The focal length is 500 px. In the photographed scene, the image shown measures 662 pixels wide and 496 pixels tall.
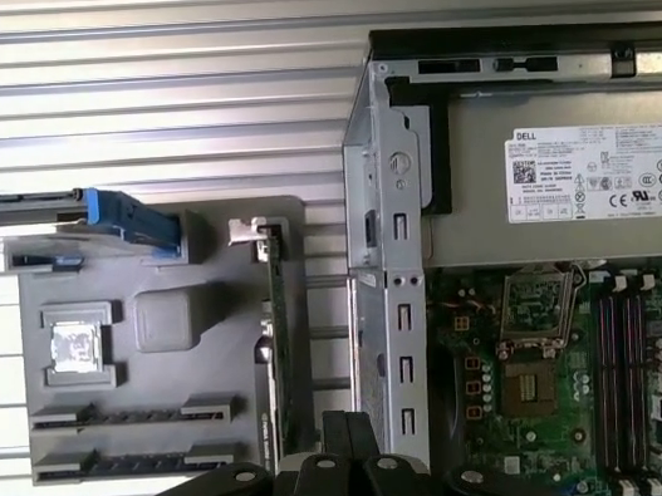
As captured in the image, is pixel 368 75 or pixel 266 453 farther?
pixel 266 453

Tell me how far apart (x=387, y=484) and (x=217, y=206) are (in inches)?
11.68

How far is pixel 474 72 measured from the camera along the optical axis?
0.720 ft

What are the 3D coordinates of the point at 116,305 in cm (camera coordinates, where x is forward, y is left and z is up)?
(36.2, 16.1, -4.3)

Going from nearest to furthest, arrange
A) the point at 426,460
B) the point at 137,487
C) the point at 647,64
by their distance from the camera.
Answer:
1. the point at 426,460
2. the point at 647,64
3. the point at 137,487

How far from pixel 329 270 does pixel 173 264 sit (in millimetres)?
115

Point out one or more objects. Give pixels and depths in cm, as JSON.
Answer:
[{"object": "ram", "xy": [128, 413], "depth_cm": 35.8}]

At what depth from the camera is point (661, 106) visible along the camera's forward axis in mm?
234

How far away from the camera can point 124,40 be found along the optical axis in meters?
0.380

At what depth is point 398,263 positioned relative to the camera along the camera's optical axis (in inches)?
8.24

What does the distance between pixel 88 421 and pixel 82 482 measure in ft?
0.197

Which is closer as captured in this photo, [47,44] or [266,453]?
[266,453]

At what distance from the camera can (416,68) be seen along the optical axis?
8.59 inches

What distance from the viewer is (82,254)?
0.333 m

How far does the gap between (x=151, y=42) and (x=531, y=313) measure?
0.353 metres

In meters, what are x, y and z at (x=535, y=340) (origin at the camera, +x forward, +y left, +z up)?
(0.364, -0.149, -0.068)

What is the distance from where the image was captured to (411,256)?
210 millimetres

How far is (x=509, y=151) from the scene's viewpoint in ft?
0.751
